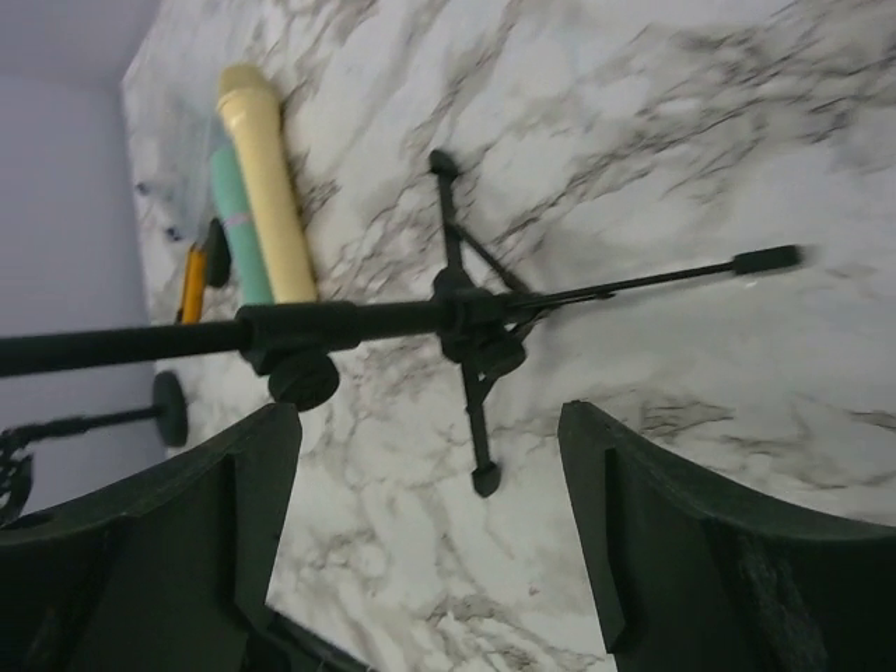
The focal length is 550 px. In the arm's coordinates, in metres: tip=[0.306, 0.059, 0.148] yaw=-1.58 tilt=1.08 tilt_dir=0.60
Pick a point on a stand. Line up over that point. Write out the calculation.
Stand: pixel (469, 315)
Where the gripper would land: (660, 367)
Gap right in the picture ~ -0.048 m
Gap up in the picture ~ 0.025 m
Picture right, in the arm's axes = (cos(yaw), sin(yaw)) = (cos(-1.58), sin(-1.58)) = (-0.009, -1.000)
Picture up, in the arm's axes = (-sin(yaw), cos(yaw)) = (1.000, -0.009)
Move = gap right * picture right + gap up * picture up = -0.048 * (-0.009, -1.000) + 0.025 * (1.000, -0.009) = (0.025, 0.048) m
Target = tip + move = (0.306, 0.059) + (0.025, 0.048) = (0.331, 0.107) m
Distance to move = sqrt(0.025**2 + 0.048**2) = 0.054 m
Already lined up (within 0.02 m)? 0.054 >= 0.02, so no
